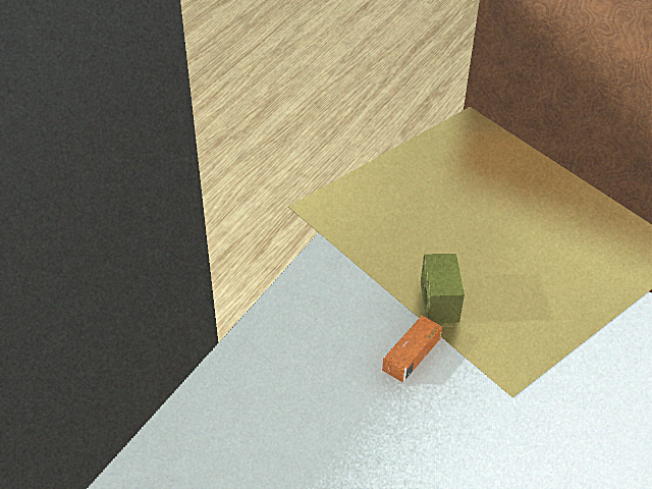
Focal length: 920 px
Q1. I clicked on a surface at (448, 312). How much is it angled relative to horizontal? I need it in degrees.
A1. 90

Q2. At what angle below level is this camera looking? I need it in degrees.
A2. 45

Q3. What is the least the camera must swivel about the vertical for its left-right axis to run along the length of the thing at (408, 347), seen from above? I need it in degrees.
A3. 53

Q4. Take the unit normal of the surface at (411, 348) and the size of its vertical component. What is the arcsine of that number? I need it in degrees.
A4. 90

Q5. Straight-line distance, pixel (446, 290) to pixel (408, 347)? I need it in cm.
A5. 8.3

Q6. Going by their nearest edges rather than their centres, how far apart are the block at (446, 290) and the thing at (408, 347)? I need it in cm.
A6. 1.1

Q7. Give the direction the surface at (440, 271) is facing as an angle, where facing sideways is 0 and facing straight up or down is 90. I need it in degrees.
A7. 90

